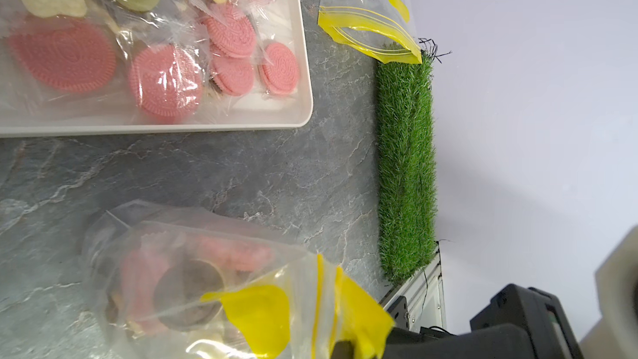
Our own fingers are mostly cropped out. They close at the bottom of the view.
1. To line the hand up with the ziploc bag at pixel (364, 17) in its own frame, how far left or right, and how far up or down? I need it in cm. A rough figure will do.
2 right, then 11 up
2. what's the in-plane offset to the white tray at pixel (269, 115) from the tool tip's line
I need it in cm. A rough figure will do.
7 left, then 2 up
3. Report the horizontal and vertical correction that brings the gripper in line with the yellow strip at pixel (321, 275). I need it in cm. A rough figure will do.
1 left, then 2 up
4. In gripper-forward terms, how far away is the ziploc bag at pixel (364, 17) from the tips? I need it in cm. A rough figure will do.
35
